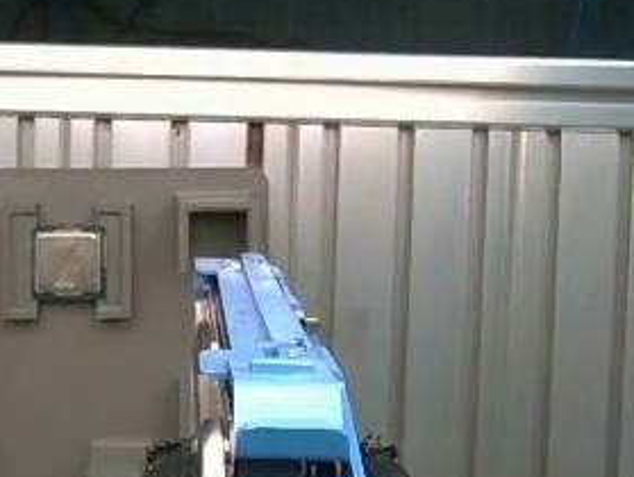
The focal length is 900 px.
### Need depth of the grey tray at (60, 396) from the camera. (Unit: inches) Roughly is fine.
18 inches

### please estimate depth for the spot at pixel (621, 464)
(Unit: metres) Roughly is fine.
0.52 metres

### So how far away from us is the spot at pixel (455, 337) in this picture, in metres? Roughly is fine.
0.50 metres

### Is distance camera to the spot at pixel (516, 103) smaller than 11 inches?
No

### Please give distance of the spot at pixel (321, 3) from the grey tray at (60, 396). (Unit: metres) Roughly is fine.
0.93 metres

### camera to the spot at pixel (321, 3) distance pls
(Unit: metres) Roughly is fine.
1.28 metres

